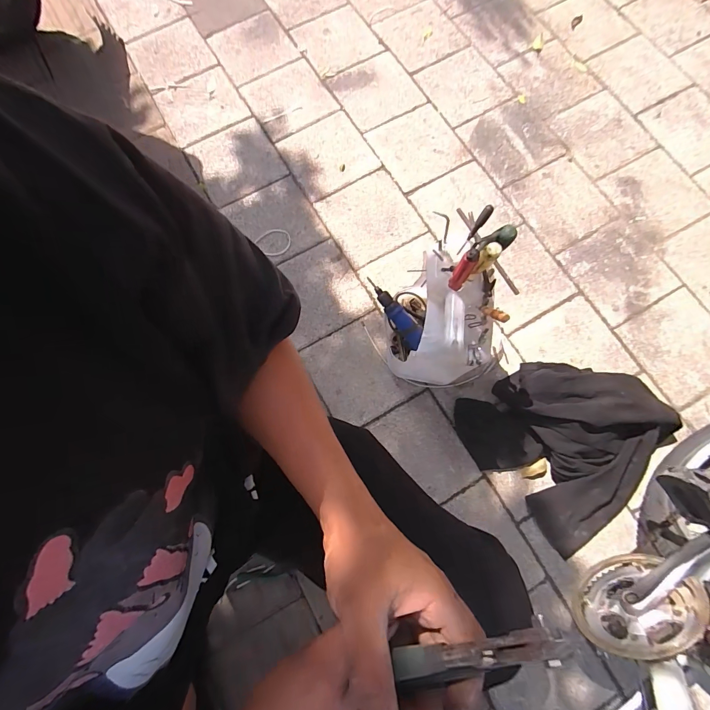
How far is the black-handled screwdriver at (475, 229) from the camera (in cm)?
63.7
